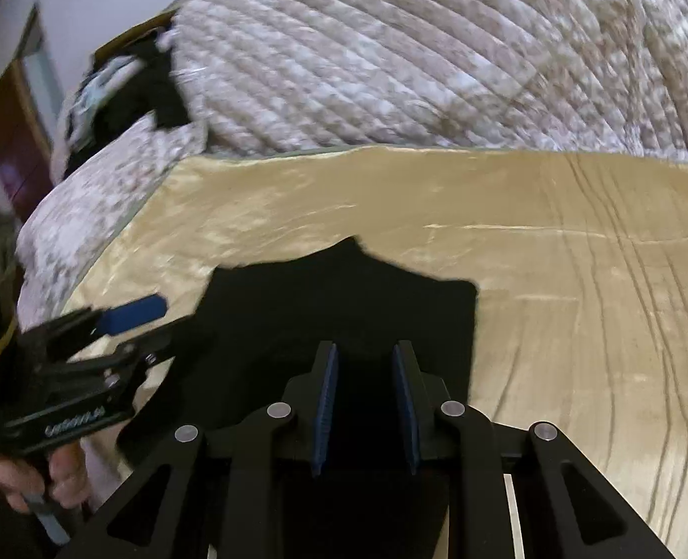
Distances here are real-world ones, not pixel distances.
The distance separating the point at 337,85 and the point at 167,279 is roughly 36.1 centimeters.
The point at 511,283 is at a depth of 18.7 centimeters.
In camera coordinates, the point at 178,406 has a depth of 16.8 centimeters.
